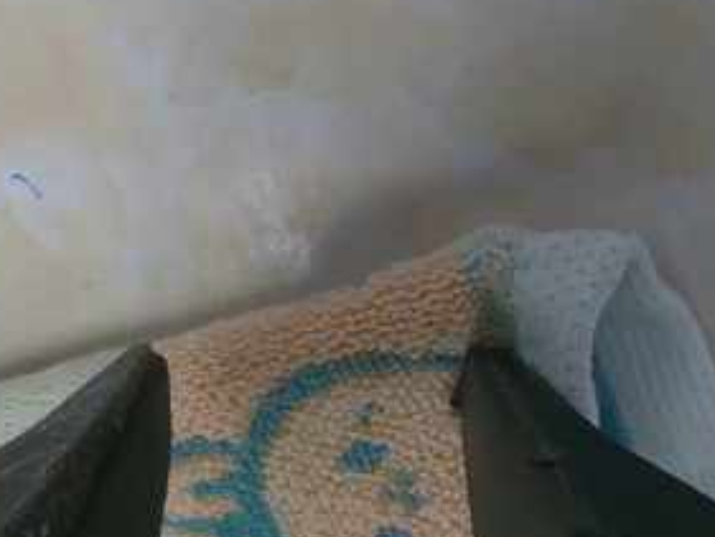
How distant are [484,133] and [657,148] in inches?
0.88

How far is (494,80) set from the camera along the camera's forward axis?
14.1cm

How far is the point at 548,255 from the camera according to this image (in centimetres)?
14.1

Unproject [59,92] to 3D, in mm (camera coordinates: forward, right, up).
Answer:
(172, -47, 28)

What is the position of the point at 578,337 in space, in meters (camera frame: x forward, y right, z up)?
(0.141, 0.028, -0.009)

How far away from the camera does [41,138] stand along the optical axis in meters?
0.18

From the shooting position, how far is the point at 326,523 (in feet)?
0.55

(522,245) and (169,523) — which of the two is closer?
(522,245)

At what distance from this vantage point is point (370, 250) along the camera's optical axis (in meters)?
0.16

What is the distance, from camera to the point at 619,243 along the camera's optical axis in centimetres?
13.9

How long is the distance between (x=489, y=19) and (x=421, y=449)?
6.1 cm

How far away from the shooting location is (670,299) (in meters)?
0.14

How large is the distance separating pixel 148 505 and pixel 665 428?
0.07m

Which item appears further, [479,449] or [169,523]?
[169,523]

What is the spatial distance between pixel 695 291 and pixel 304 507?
0.222ft

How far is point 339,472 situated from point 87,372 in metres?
0.05

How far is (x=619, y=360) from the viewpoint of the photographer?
14.2cm

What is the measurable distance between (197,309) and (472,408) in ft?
0.17

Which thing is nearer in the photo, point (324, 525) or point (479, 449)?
point (479, 449)

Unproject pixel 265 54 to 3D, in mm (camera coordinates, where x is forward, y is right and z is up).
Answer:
(154, -13, 30)

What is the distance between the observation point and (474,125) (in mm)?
144
